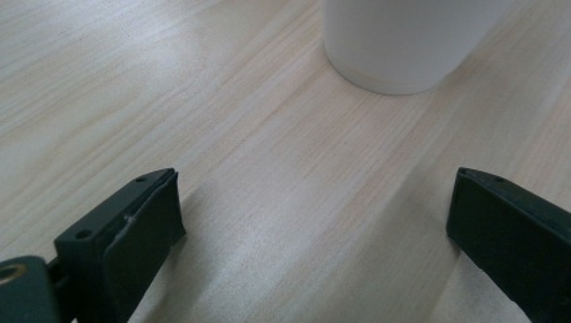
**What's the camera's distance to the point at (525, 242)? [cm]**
6.5 centimeters

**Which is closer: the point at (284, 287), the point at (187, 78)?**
The point at (284, 287)

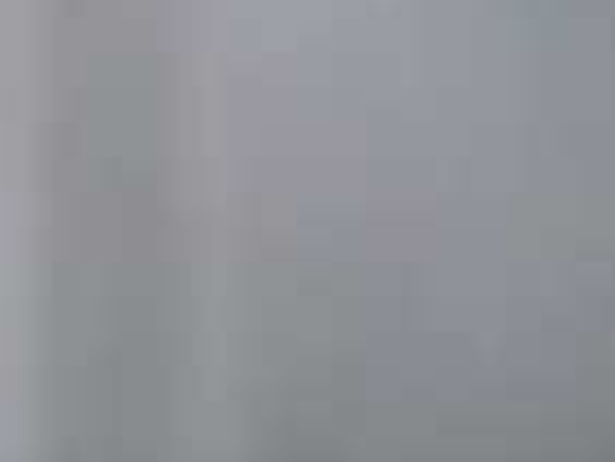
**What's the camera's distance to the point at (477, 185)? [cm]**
6.1 centimeters

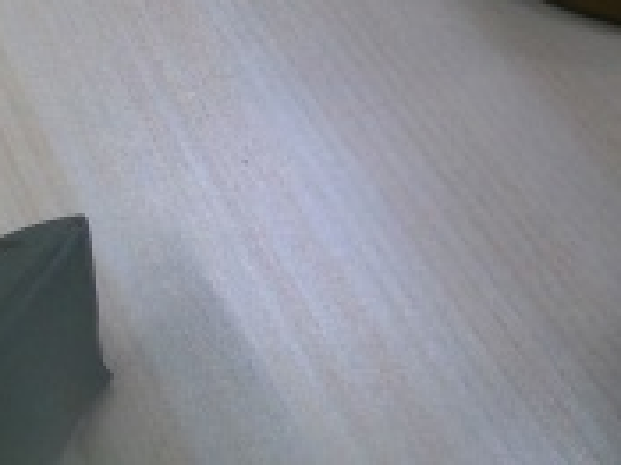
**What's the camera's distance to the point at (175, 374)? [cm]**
10.4 centimeters

